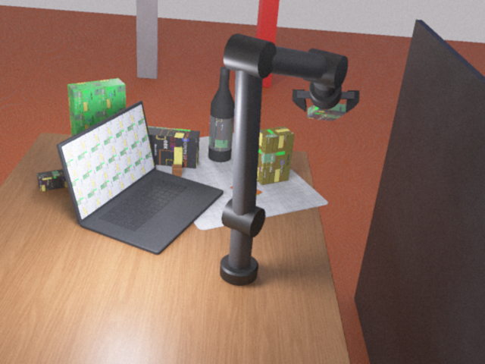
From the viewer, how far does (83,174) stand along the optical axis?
145.4 cm

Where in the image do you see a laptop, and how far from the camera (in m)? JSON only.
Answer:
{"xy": [129, 184], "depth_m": 1.624}

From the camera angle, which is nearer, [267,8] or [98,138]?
[98,138]

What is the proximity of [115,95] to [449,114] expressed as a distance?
0.96 metres

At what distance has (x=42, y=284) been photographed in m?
1.26

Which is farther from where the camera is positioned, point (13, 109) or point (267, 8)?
point (267, 8)

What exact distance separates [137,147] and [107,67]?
3.04m

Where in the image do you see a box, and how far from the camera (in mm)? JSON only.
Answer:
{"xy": [175, 146], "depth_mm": 1751}

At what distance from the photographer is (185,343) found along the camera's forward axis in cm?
114.3

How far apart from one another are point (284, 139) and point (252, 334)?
67.3cm

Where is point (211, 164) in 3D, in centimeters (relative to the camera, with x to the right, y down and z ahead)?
(-10.0, -5.4, 181.5)

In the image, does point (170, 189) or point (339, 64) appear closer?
point (339, 64)

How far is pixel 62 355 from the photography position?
1.09m

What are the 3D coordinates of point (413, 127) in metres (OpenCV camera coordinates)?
(0.507, -0.163, 1.697)

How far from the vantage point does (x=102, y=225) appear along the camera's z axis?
4.782 feet

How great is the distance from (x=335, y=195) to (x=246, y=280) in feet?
5.79

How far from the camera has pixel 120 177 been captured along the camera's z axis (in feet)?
5.20

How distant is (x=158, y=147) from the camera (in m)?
1.76

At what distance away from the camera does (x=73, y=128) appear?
1747mm
